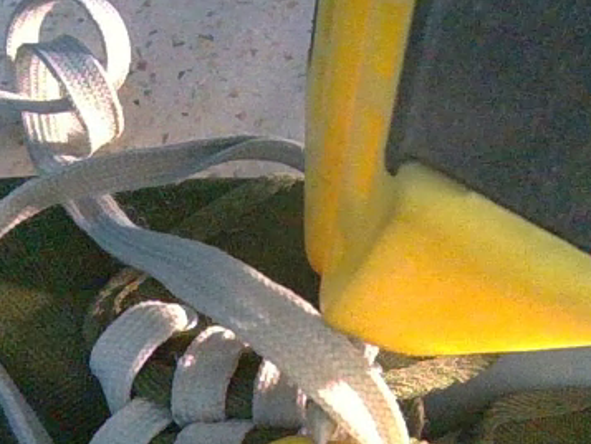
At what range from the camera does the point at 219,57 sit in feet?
0.632

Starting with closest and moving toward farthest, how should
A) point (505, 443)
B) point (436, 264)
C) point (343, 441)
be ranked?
point (436, 264)
point (343, 441)
point (505, 443)

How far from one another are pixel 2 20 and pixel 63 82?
0.200 ft

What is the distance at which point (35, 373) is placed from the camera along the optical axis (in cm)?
11.5

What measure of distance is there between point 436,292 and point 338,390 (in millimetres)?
28

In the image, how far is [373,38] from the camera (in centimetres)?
6.8

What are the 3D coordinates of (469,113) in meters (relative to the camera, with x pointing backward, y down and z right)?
(-0.050, -0.008, 0.013)

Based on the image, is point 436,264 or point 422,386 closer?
point 436,264

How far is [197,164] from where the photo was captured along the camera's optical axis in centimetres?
12.6

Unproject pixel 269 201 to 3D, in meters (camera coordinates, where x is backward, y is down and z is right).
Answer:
(-0.135, -0.004, -0.005)

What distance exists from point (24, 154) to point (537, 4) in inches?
6.42

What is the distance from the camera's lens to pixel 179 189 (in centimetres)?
13.6

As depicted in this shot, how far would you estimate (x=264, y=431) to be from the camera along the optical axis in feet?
0.312

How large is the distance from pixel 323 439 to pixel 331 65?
0.169 feet

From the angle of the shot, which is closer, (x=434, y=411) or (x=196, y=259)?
(x=196, y=259)

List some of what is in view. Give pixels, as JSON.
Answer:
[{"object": "lace", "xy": [230, 304]}]

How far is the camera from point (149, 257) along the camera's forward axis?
108 millimetres

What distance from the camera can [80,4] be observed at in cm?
17.8
